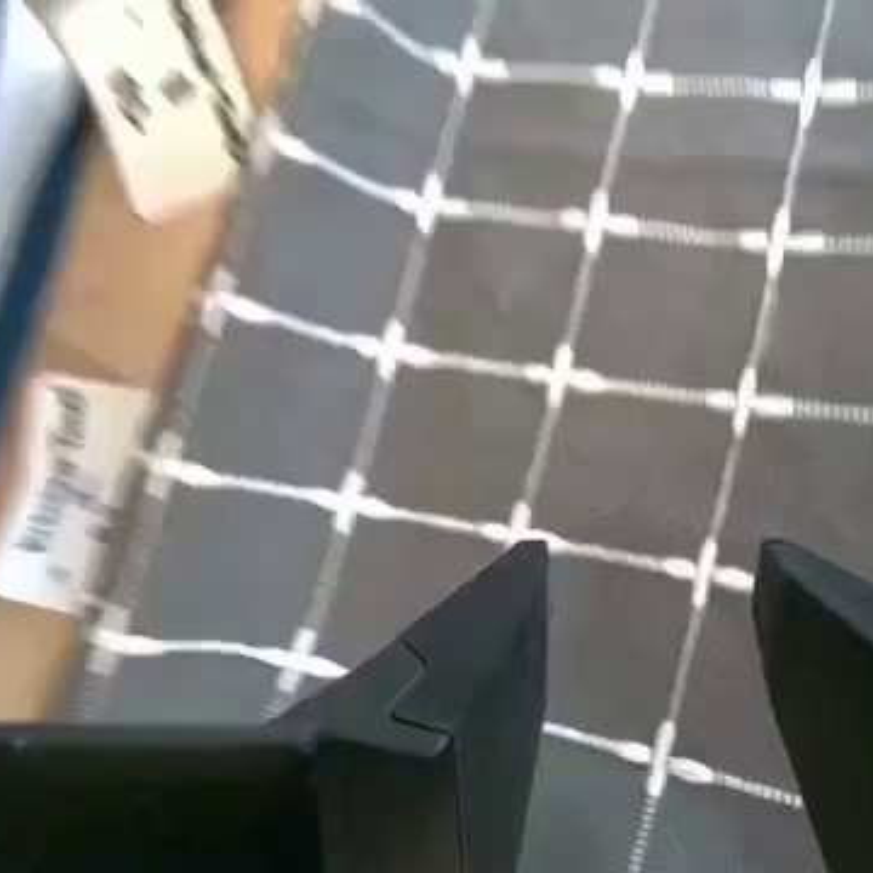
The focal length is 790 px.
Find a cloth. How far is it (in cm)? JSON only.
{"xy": [704, 275], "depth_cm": 15.9}
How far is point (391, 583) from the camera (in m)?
0.16
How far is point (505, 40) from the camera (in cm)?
17.2
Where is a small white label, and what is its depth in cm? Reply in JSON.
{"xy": [90, 413], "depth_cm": 17.4}
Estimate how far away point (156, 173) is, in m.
0.18
